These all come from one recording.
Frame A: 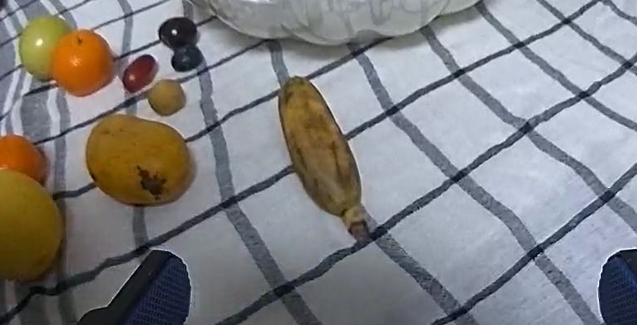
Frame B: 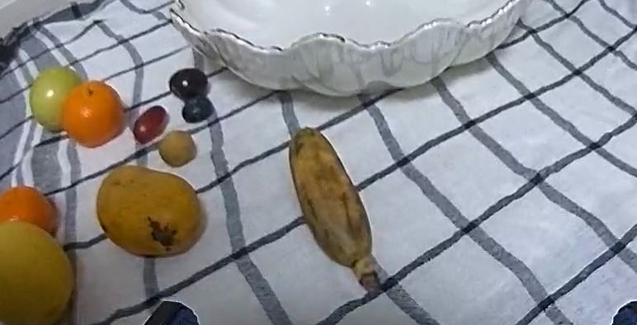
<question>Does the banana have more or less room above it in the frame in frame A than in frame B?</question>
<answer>Less.</answer>
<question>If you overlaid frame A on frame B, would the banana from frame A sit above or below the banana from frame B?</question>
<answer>Above.</answer>
